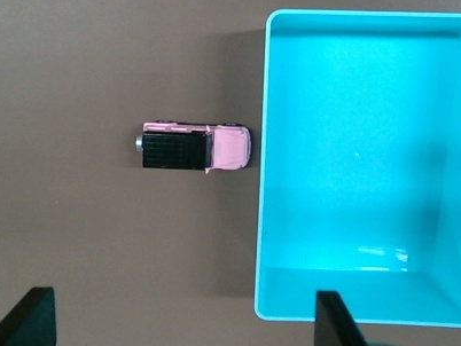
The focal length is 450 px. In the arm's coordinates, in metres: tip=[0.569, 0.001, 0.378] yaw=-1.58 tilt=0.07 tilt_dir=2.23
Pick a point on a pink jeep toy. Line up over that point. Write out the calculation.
Pink jeep toy: pixel (173, 146)
Going straight down, the gripper lands at: (220, 146)
Gap right in the picture: about -0.050 m
Gap up in the picture: about 0.002 m
Picture right, in the arm's axes = (cos(yaw), sin(yaw)) = (cos(-1.58), sin(-1.58)) = (-0.009, -1.000)
Picture up, in the arm's axes = (-sin(yaw), cos(yaw)) = (1.000, -0.009)
Move = gap right * picture right + gap up * picture up = -0.050 * (-0.009, -1.000) + 0.002 * (1.000, -0.009) = (0.002, 0.050) m
Goal = tip + move = (0.569, 0.001) + (0.002, 0.050) = (0.571, 0.051) m
Length of the move = sqrt(0.002^2 + 0.050^2) = 0.050 m
Lined up before moving (within 0.02 m)? 0.050 >= 0.02, so no
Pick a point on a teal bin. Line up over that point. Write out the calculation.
Teal bin: pixel (390, 105)
Going straight down, the gripper lands at: (220, 146)
Gap right in the picture: about 0.185 m
Gap up in the picture: about 0.040 m
Picture right, in the arm's axes = (cos(yaw), sin(yaw)) = (cos(-1.58), sin(-1.58)) = (-0.009, -1.000)
Picture up, in the arm's axes = (-sin(yaw), cos(yaw)) = (1.000, -0.009)
Move = gap right * picture right + gap up * picture up = 0.185 * (-0.009, -1.000) + 0.040 * (1.000, -0.009) = (0.038, -0.185) m
Goal = tip + move = (0.569, 0.001) + (0.038, -0.185) = (0.607, -0.184) m
Length of the move = sqrt(0.038^2 + (-0.185)^2) = 0.189 m
Lined up before moving (within 0.02 m)? 0.189 >= 0.02, so no
